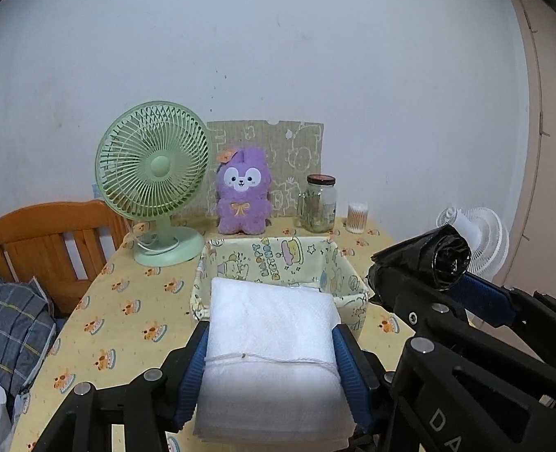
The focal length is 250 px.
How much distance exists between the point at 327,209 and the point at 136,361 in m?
0.52

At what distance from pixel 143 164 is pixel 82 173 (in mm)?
431

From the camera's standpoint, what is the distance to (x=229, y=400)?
7.1 centimetres

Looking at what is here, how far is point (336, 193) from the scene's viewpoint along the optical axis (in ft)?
2.04

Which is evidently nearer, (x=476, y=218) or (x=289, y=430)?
(x=289, y=430)

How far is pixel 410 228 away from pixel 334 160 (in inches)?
14.98

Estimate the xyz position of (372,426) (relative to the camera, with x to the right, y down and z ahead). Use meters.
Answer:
(0.026, 0.053, 0.048)

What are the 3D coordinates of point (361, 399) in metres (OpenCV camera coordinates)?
(0.026, 0.052, 0.060)

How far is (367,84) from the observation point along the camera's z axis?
0.62 metres

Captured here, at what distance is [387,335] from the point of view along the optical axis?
0.31 metres

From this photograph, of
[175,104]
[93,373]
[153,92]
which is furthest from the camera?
[153,92]

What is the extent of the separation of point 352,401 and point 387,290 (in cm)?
6.3

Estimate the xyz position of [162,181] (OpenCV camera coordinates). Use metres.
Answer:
(-0.189, -0.079, 0.383)

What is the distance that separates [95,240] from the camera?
0.64 meters

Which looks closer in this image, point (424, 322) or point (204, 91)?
point (424, 322)

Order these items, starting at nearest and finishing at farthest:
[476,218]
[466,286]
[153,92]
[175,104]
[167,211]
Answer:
1. [466,286]
2. [175,104]
3. [167,211]
4. [153,92]
5. [476,218]

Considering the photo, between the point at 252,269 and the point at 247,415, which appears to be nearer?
the point at 247,415

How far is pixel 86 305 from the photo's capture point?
13.22 inches

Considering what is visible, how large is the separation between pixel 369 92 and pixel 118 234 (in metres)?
0.84

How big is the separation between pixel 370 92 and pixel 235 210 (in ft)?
1.69

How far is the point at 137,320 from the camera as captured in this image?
1.062ft

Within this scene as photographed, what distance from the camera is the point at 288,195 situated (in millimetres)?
713

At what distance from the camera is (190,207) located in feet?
2.25
